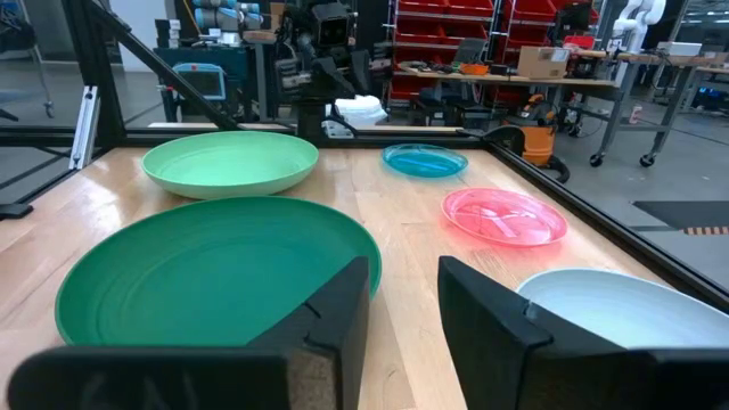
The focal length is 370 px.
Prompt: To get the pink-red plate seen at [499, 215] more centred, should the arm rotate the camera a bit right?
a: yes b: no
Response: a

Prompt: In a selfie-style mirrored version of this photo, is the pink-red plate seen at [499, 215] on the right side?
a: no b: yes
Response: a

